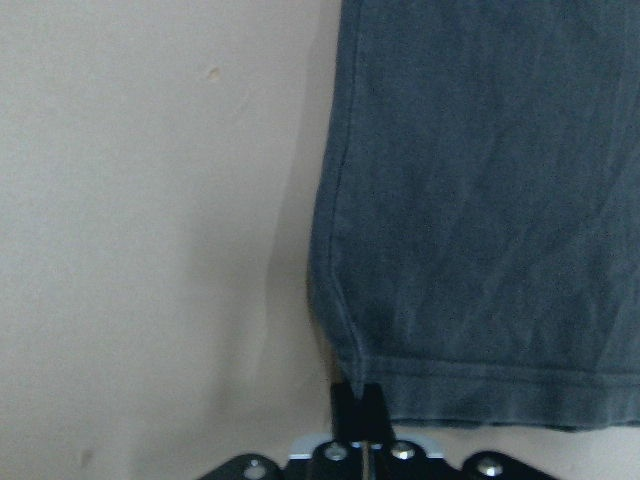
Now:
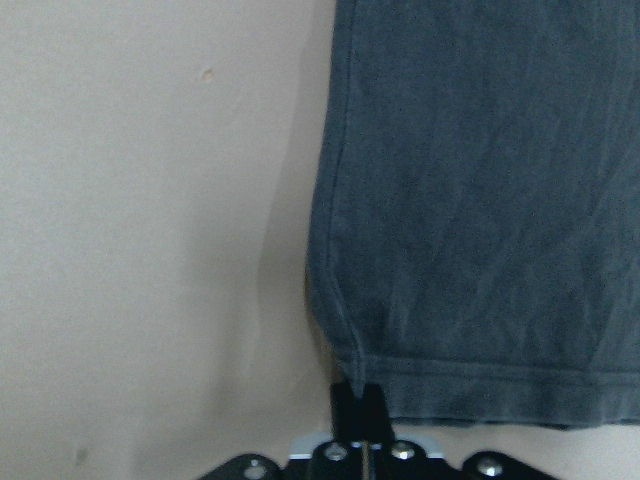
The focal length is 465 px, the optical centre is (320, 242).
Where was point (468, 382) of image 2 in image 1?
[471, 384]
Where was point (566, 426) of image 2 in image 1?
[572, 428]
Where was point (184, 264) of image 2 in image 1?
[189, 265]
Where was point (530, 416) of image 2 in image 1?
[532, 418]
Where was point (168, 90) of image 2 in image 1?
[174, 90]
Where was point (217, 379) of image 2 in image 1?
[222, 380]
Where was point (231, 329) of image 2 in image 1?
[236, 330]
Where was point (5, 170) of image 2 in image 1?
[10, 169]
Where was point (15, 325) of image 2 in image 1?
[20, 326]
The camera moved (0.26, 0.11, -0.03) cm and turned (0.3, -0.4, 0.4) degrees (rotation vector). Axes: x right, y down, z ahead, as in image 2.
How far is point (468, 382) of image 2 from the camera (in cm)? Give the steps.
Same point in image 1: (471, 384)
Lens distortion: small
Without the rotation = (471, 384) rotated by (-0.3, 0.4, -0.4) degrees = (476, 386)
Shift in x = 476 - 468 = 8 px, too small to triangulate
Depth by eye ≈ 16.7 cm
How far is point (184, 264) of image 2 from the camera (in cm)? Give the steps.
Same point in image 1: (189, 265)
Lens distortion: small
Without the rotation = (189, 265) rotated by (-0.3, 0.4, -0.4) degrees = (193, 268)
Shift in x = 193 - 184 = 9 px, too small to triangulate
Depth by eye ≈ 13.8 cm
